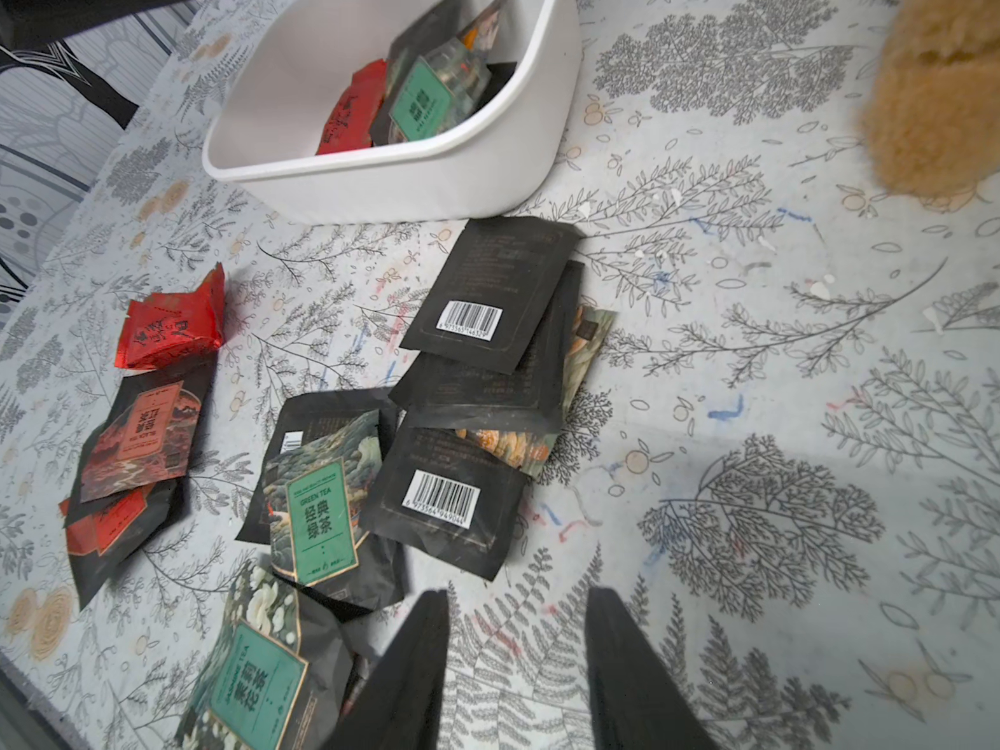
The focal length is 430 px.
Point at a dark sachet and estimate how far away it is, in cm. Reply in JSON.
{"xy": [486, 303], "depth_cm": 21.4}
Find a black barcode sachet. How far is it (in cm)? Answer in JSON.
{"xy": [439, 497], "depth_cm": 19.2}
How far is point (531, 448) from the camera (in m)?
0.18
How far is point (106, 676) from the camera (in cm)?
24.4
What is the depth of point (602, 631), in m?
0.08
